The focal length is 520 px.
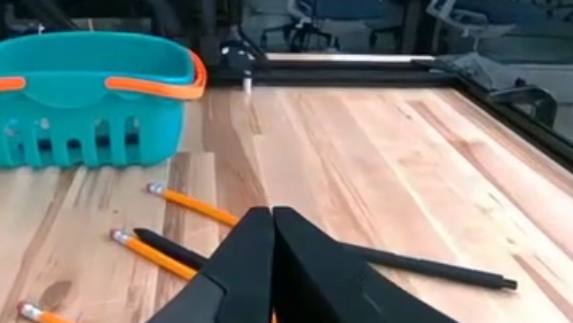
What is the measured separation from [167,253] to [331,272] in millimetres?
323

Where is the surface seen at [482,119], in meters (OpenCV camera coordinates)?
(0.246, -0.054, 0.691)

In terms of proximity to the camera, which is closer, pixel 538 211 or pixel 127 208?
pixel 127 208

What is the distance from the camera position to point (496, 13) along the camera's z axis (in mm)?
3437

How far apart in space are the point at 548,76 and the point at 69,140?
3.69 m

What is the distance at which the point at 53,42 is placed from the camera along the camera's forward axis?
533 mm

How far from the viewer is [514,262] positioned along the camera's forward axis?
41.7 cm

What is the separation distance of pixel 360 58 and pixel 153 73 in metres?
0.40

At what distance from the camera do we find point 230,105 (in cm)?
67.0

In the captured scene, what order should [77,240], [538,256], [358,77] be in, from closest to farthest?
[77,240], [538,256], [358,77]

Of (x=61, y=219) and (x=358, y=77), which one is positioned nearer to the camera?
(x=61, y=219)

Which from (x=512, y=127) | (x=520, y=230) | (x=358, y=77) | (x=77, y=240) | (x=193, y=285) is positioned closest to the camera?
(x=193, y=285)

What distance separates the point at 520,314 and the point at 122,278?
26.7 centimetres

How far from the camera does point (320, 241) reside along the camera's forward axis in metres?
0.09

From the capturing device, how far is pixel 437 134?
635mm

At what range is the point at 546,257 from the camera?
1.403 feet

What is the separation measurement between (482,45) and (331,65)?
3.26m

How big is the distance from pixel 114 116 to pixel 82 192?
7.3cm

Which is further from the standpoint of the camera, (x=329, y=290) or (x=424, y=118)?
(x=424, y=118)

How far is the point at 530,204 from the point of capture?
501 millimetres

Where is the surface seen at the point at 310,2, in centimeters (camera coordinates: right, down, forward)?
(14.9, -102.7, 335.4)

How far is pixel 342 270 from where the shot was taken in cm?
7.7

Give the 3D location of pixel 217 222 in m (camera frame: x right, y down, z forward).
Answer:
(-0.058, 0.050, 0.428)
